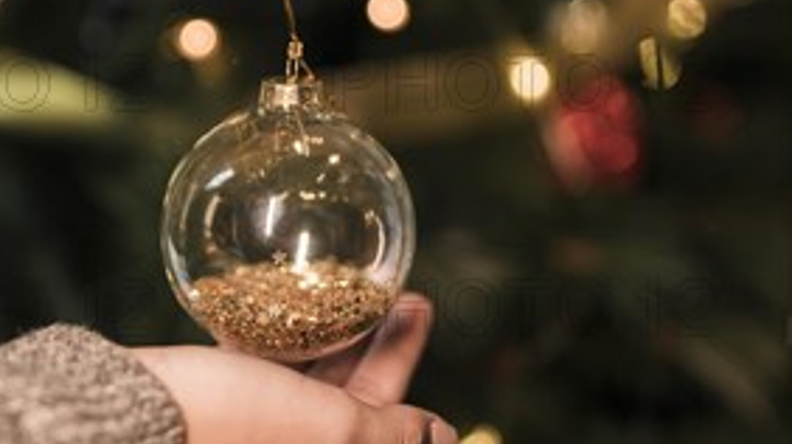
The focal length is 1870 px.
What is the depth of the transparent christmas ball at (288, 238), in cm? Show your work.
Edges: (197, 140), (381, 324)
Real size ≈ 9.7 cm
Apparent size = √((381 - 197)² + (324 - 140)²) = 260 px
Distance = focal length × real size / apparent size = 1870 × 9.7 / 260 = 69.8 cm
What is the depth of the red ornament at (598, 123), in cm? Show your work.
Edges: (592, 75), (592, 187)
Real size ≈ 6.9 cm
Apparent size = 187 - 75 = 112 px
Distance = focal length × real size / apparent size = 1870 × 6.9 / 112 = 115.2 cm
